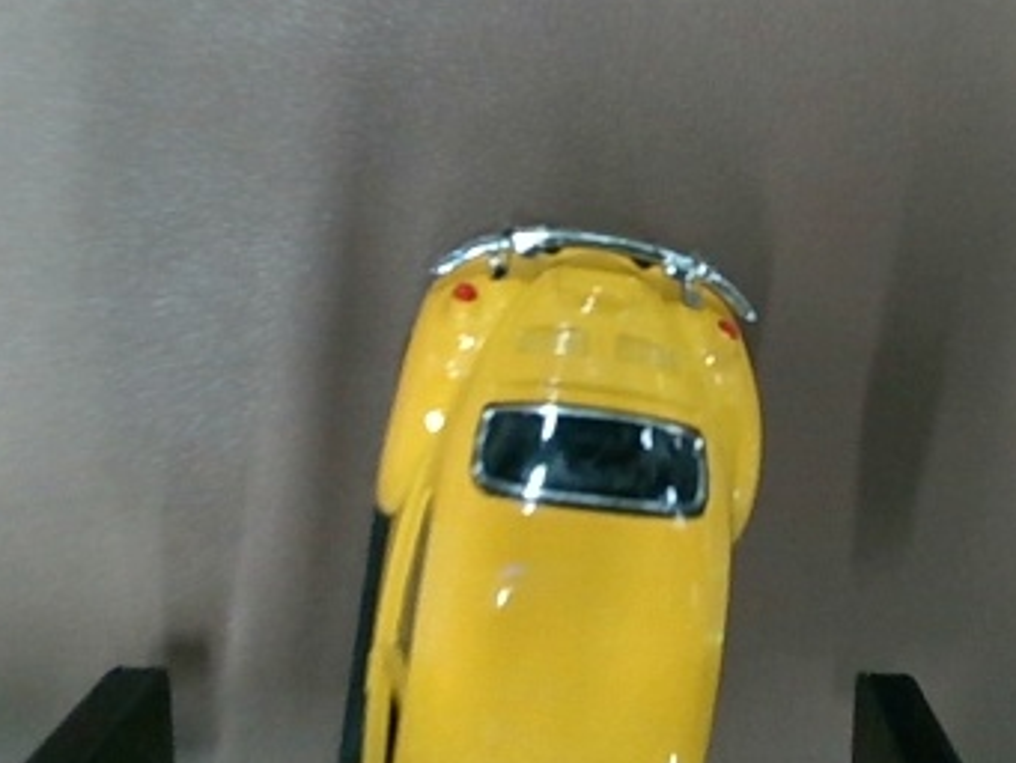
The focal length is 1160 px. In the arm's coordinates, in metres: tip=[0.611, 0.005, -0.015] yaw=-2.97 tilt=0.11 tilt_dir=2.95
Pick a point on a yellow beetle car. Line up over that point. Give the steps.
Yellow beetle car: at (555, 639)
Going straight down, the gripper lands at: (517, 697)
Offset right in the picture: about 0.003 m
Offset up in the picture: about 0.029 m
Picture right, in the arm's axes = (cos(yaw), sin(yaw)) = (cos(-2.97), sin(-2.97)) = (-0.985, -0.171)
Picture up, in the arm's axes = (-sin(yaw), cos(yaw)) = (0.171, -0.985)
Move = offset right * picture right + offset up * picture up = 0.003 * (-0.985, -0.171) + 0.029 * (0.171, -0.985) = (0.002, -0.029) m
New position = tip + move = (0.611, 0.005) + (0.002, -0.029) = (0.613, -0.024) m
Length of the move = sqrt(0.002^2 + (-0.029)^2) = 0.029 m
Lined up before moving (within 0.02 m)? 0.029 >= 0.02, so no
